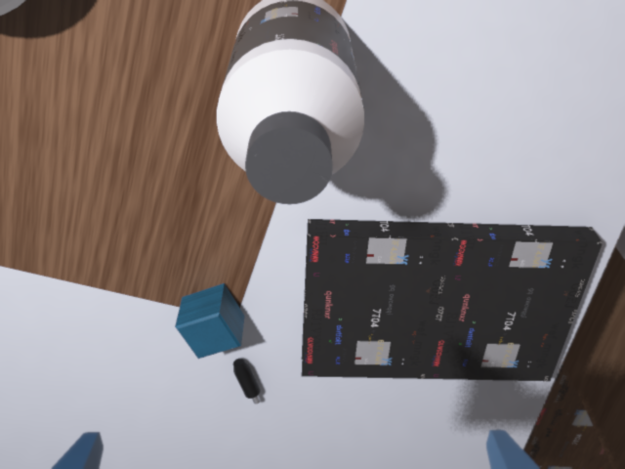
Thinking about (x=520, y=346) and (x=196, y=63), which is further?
(x=520, y=346)

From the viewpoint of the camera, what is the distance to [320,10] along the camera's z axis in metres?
0.280

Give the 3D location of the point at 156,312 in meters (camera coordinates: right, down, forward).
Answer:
(-0.102, 0.051, 0.409)

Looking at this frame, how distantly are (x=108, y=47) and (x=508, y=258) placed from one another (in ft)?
0.810

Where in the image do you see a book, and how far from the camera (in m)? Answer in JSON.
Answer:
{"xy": [441, 298], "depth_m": 0.383}

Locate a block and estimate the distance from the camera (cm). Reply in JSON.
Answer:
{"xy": [210, 321], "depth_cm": 37.3}

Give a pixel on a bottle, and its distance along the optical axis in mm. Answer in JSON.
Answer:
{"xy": [291, 99], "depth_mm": 219}

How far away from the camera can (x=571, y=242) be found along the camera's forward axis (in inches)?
14.19

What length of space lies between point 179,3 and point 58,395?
0.301 metres

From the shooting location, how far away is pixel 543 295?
0.382 metres

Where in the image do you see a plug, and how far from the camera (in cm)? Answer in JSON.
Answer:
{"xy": [246, 380], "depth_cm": 43.0}

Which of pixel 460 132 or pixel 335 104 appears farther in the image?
pixel 460 132

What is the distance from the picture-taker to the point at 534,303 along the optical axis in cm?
38.6

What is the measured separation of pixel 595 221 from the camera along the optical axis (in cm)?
37.1

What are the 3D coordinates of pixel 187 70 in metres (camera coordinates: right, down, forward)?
(-0.063, -0.083, 0.315)

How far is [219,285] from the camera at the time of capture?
393mm

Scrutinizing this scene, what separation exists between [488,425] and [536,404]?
0.040 meters

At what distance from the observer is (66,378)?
444mm

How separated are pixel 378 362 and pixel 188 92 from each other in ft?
0.695

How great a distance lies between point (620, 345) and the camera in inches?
25.91

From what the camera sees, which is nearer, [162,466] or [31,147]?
[31,147]
